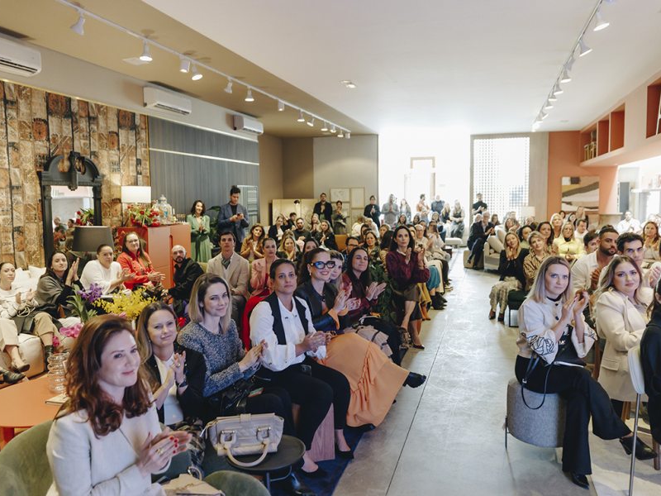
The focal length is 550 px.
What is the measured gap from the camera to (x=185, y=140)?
10.5 meters

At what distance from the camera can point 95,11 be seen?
18.0ft

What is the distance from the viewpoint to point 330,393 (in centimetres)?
338

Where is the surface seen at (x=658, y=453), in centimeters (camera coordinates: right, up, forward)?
(204, -128, 347)

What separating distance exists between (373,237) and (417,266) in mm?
1574

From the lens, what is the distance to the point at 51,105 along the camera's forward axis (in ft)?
23.8

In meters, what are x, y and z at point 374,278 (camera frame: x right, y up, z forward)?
(0.49, -0.34, 6.12)

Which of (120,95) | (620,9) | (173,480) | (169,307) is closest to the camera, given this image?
(173,480)

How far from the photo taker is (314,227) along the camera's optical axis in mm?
12097

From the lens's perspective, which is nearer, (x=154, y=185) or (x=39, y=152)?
(x=39, y=152)

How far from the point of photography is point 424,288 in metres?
7.21

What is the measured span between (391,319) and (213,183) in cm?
680

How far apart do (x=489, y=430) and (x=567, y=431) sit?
90 centimetres

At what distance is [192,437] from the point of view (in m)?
2.65

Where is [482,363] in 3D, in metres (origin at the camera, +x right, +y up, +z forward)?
(1.58, -1.20, 5.74)

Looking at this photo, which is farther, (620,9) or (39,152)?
(39,152)

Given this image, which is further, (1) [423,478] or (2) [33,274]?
(2) [33,274]

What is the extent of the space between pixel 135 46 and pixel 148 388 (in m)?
6.09

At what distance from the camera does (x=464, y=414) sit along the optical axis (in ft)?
14.5

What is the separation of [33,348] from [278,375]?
320 centimetres

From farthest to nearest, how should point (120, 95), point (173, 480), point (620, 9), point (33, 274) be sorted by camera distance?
point (120, 95) → point (33, 274) → point (620, 9) → point (173, 480)

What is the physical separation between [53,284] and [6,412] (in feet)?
8.99

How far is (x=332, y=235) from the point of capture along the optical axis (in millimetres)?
11284
